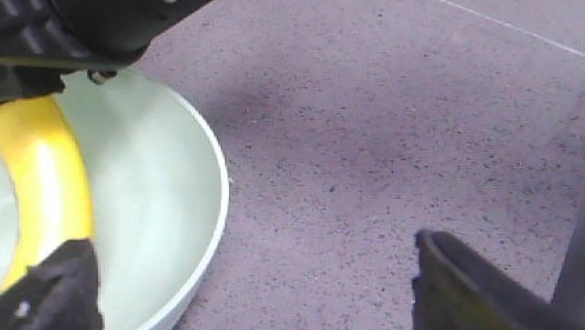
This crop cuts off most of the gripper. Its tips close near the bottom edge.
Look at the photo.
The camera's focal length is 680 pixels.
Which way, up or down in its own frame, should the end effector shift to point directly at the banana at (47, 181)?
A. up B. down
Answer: B. down
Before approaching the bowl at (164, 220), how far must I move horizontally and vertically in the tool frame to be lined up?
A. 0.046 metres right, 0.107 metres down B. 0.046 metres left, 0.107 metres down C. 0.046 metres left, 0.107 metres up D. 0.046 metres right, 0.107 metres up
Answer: B. 0.046 metres left, 0.107 metres down
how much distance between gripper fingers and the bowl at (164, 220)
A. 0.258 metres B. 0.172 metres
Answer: A. 0.258 metres
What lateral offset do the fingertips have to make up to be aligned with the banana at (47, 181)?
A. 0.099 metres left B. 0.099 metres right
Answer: A. 0.099 metres left
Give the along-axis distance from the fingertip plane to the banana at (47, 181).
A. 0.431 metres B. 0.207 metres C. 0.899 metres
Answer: B. 0.207 metres
